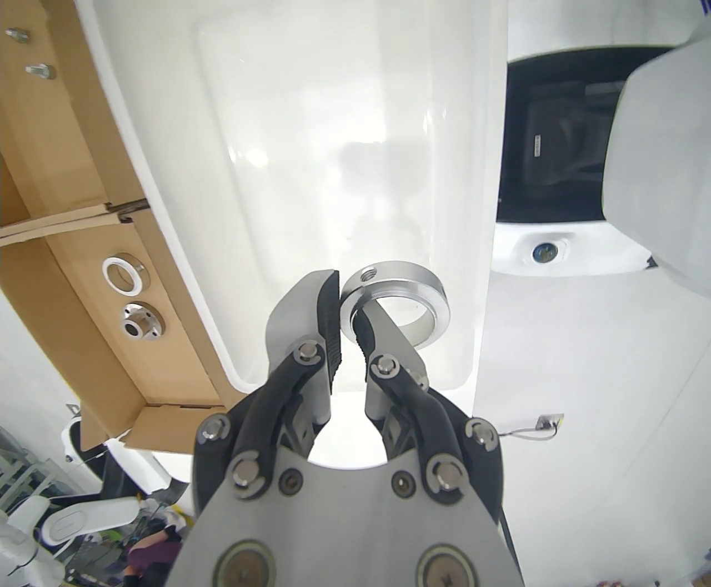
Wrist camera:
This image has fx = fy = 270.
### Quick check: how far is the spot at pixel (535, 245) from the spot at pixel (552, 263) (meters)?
Straight line: 0.058 meters.

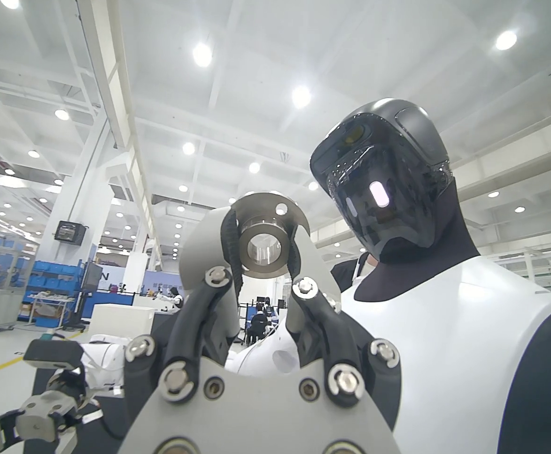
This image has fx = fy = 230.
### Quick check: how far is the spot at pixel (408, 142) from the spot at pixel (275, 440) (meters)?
Straight line: 0.320 meters.

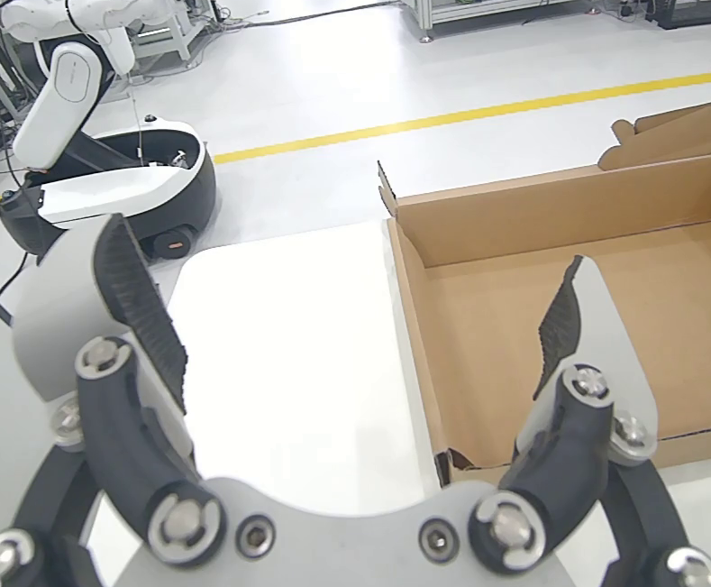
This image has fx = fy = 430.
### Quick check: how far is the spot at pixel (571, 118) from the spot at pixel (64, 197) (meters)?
Straight line: 2.033 meters.

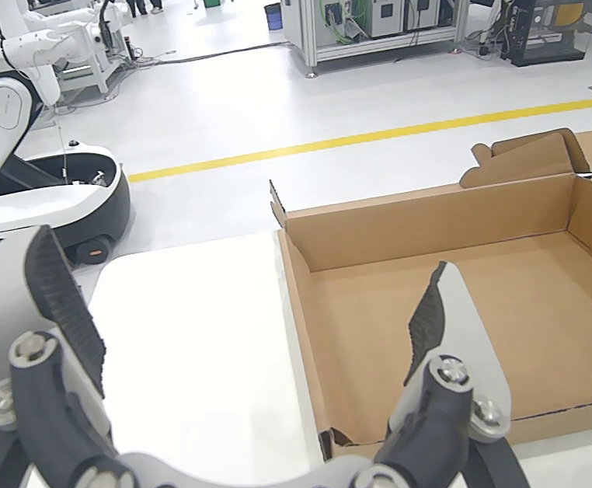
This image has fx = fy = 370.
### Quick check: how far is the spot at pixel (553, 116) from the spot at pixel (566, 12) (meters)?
Straight line: 1.036 meters.

